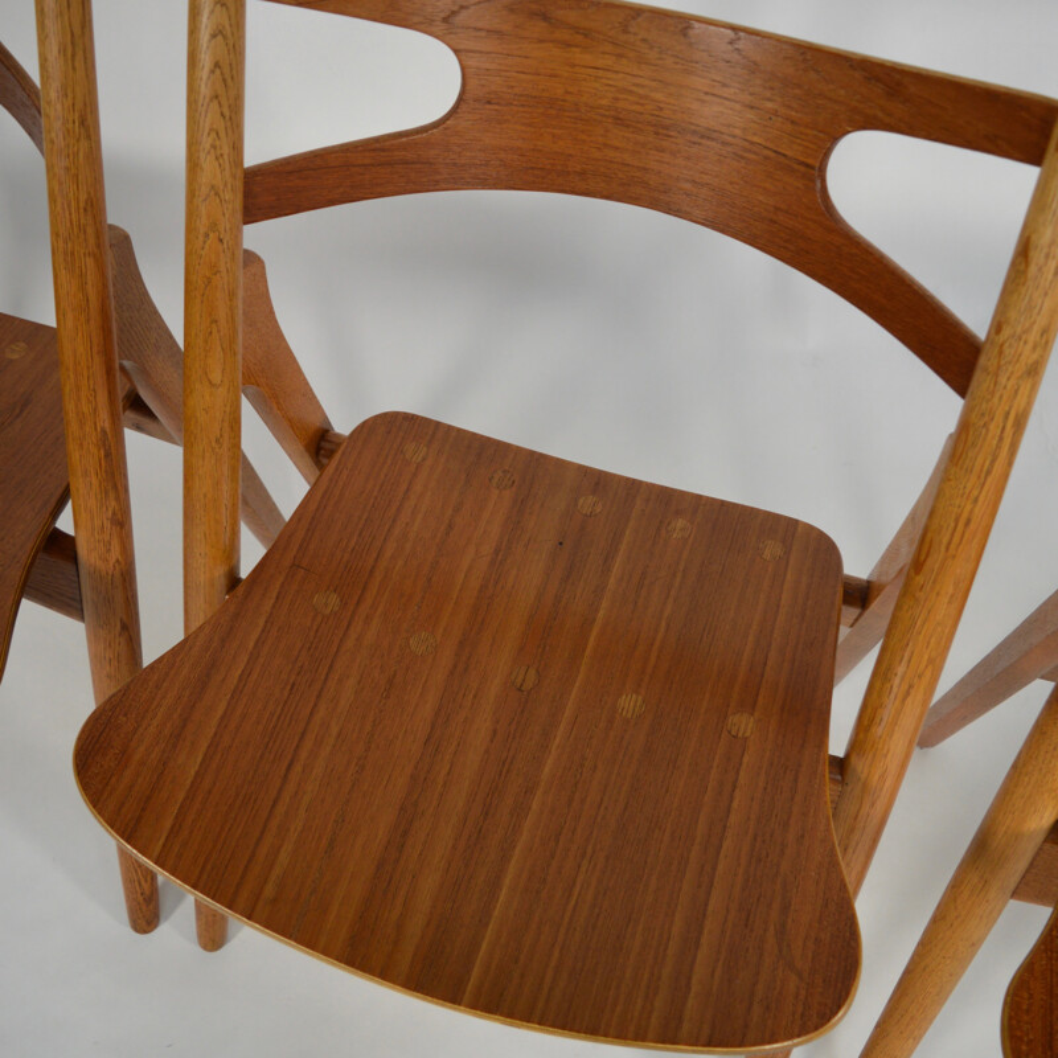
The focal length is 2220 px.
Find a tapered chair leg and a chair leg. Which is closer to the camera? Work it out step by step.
Tapered chair leg: pixel (139, 893), depth: about 161.1 cm
Chair leg: pixel (888, 578), depth: about 143.8 cm
Compare the depths: 143.8 < 161.1
Answer: chair leg
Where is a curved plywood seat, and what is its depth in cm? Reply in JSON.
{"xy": [509, 747], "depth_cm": 132.1}
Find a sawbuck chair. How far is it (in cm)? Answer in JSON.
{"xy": [46, 455], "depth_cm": 146.2}
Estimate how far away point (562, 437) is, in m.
2.036
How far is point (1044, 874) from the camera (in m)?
1.330
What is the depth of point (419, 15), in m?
1.288
